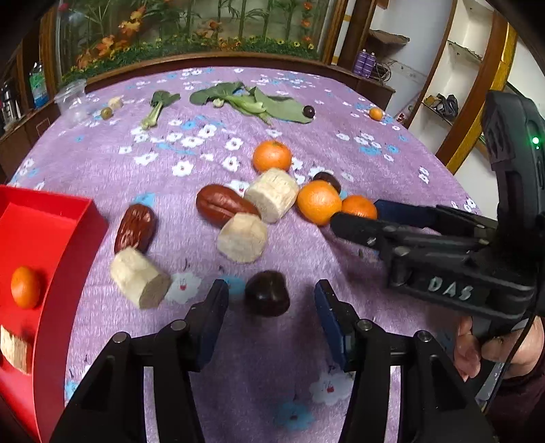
Operator: Looking at this photo, what's the depth of the spot at pixel (271,215)? Tell me briefly.
Robot: The spot at pixel (271,215) sits about 6.0 in away.
Operator: Work out which of the spot at pixel (364,334) and the spot at pixel (268,200) is closer to the camera. Tell me briefly.
Robot: The spot at pixel (364,334) is nearer.
Operator: Which one's nearer, the spot at pixel (283,311) or the spot at pixel (169,195)? Tell me briefly.
Robot: It looks like the spot at pixel (283,311) is nearer.
Operator: Tell me if the spot at pixel (388,202) is nearer to the camera than 3 in.
Robot: No.
Operator: Estimate the distance that separates the spot at pixel (283,311) and the spot at pixel (271,215). Tell me briefly.
Robot: 2.8 in or so.
Operator: What's the length of the vector from the spot at pixel (268,200) to the spot at pixel (388,202)? Tell me briefly.
Robot: It comes to 4.1 in.
Operator: Not the pixel distance, the real one: how far is the spot at pixel (172,340) from the spot at pixel (169,195)? Tell me briefly.
Robot: Approximately 5.2 in.
Operator: Estimate the distance from the camera to the spot at pixel (172,340). Tell me briefly.
Robot: Its depth is about 2.5 in.
